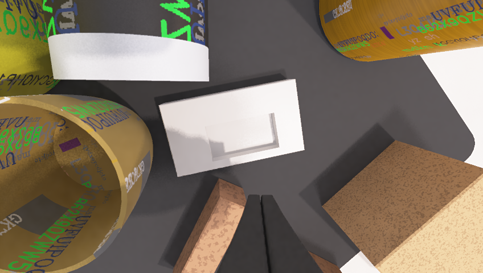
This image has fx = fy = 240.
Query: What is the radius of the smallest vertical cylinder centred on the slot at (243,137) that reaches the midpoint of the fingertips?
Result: 22 mm
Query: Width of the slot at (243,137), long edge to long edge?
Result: 22 mm
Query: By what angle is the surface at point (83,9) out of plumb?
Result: 77°
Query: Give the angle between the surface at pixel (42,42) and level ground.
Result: 90°
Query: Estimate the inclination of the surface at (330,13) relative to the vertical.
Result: 0°
